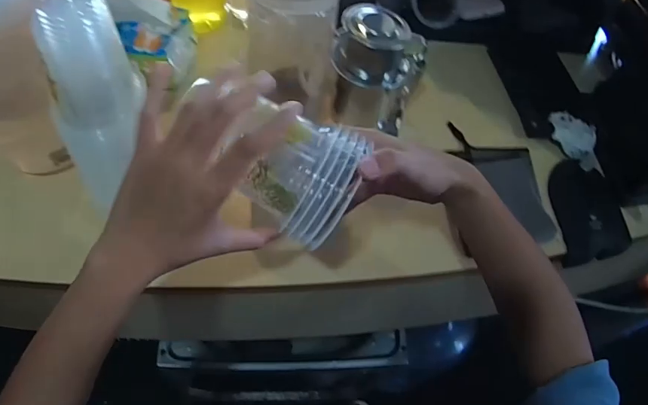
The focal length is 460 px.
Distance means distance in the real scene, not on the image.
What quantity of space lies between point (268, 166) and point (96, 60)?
0.162 meters

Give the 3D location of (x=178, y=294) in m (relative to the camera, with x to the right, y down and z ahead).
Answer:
(-0.151, 0.100, 0.470)

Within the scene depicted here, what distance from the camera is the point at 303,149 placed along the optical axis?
12.15 inches

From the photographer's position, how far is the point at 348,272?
47.8 centimetres

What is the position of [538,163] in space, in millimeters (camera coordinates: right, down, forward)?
(294, -42, 577)

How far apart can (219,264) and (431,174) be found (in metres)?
0.233

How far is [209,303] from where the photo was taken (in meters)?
0.503

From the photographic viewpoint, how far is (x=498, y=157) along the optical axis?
1.848ft

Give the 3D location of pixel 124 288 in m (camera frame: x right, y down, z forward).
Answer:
(-0.129, 0.060, 0.284)

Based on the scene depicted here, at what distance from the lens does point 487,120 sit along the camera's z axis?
614 mm

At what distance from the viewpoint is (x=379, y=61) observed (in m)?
0.499

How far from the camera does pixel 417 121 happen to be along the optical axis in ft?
1.974

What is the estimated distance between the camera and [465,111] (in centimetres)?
62.3

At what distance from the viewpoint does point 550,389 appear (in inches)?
12.53

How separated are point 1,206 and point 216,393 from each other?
962 millimetres
